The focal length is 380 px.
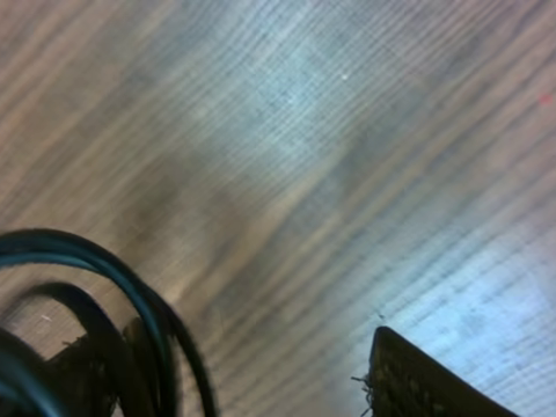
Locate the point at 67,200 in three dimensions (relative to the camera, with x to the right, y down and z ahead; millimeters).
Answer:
(-106, -4, 181)

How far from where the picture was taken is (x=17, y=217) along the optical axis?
0.614 feet

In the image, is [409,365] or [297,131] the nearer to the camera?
[409,365]

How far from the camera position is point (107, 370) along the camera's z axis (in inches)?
3.16

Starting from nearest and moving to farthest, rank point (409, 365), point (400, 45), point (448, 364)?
1. point (409, 365)
2. point (400, 45)
3. point (448, 364)

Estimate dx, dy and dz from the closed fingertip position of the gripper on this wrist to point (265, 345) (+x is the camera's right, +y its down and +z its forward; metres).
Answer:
(0.001, 0.032, 0.087)

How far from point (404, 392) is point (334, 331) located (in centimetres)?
9.9

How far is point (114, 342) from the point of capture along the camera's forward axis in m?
0.084

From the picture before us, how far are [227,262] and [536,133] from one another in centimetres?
13.6

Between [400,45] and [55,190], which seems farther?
[55,190]

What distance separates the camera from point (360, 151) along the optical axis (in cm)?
15.9

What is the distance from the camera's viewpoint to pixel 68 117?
173mm

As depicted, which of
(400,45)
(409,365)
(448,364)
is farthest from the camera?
(448,364)

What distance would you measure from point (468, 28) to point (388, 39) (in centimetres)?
2.9

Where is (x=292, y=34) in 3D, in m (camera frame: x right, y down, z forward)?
(0.006, -0.071, 0.153)

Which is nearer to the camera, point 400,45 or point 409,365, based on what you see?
point 409,365

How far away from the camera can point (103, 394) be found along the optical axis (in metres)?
0.079

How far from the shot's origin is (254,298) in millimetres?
178

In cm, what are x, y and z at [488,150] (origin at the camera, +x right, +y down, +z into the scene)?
(8.2, -2.3, 15.2)

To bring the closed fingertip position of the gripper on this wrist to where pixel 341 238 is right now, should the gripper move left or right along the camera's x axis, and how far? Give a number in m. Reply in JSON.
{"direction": "right", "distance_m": 0.034}

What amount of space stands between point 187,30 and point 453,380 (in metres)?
0.156

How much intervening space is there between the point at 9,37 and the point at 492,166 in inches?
8.76

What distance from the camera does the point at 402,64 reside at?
0.493 feet

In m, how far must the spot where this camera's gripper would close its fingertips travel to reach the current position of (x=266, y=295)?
0.082

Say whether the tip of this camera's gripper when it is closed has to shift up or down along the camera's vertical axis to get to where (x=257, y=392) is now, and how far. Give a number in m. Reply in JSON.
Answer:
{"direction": "down", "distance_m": 0.057}

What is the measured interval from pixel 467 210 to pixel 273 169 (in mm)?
81

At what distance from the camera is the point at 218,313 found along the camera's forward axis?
0.182 metres
